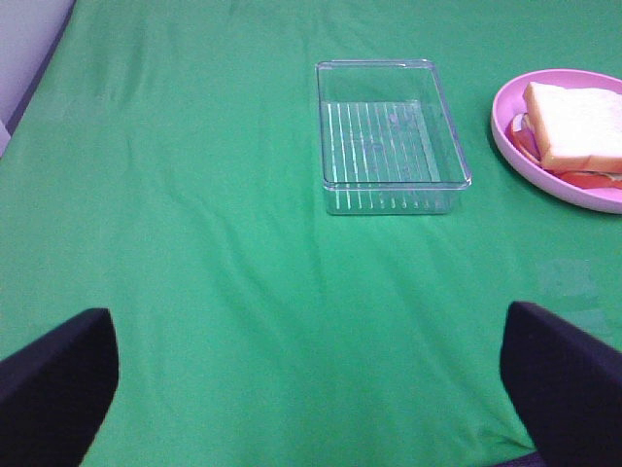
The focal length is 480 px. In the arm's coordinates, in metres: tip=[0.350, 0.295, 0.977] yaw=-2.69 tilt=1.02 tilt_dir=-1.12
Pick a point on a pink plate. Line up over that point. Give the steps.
Pink plate: at (605, 199)
Going straight down, the gripper lands: below the image
Offset right in the image ≈ 0.280 m
Offset up in the image ≈ 0.233 m
Image right, in the arm's axes = (cos(yaw), sin(yaw)) = (cos(-2.69), sin(-2.69)) = (-0.900, -0.436)
Image up, in the arm's axes = (-sin(yaw), cos(yaw)) = (0.436, -0.900)
Move = offset right × image right + offset up × image up = 0.280 × (-0.900, -0.436) + 0.233 × (0.436, -0.900) = (-0.150, -0.332) m
Goal = tip + move = (0.350, 0.295) + (-0.150, -0.332) = (0.200, -0.037) m
Length of the move = √((-0.150)² + (-0.332)²) = 0.364 m
Already lined up (within 0.02 m)? 0.364 ≥ 0.02, so no
